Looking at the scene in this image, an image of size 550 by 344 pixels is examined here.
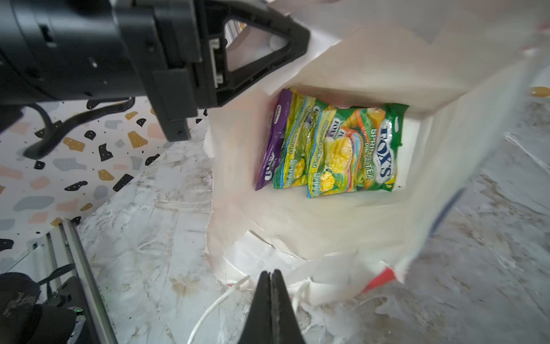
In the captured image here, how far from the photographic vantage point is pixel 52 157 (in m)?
0.457

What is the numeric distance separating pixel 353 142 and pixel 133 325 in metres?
0.419

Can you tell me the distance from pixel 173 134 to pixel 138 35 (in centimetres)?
4.9

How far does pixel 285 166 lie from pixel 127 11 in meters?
0.228

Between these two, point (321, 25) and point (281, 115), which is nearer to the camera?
point (321, 25)

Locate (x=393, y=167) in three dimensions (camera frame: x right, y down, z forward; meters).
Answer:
(0.187, -0.005, 0.293)

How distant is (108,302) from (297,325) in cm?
41.8

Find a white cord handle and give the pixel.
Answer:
[214, 306]

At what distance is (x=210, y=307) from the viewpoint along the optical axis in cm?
27.5

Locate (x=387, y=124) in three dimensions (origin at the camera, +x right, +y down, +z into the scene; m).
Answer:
(0.171, -0.064, 0.282)

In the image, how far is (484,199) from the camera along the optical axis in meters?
0.269

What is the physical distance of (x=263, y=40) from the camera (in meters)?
0.131

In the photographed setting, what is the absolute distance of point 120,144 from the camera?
55.0 centimetres

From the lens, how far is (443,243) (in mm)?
250

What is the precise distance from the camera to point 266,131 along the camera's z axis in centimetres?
26.3

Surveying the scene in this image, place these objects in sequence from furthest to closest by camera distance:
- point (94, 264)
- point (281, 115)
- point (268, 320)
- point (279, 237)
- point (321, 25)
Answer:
point (94, 264) → point (281, 115) → point (279, 237) → point (321, 25) → point (268, 320)

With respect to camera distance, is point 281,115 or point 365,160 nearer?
point 281,115

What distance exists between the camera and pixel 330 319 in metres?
0.233
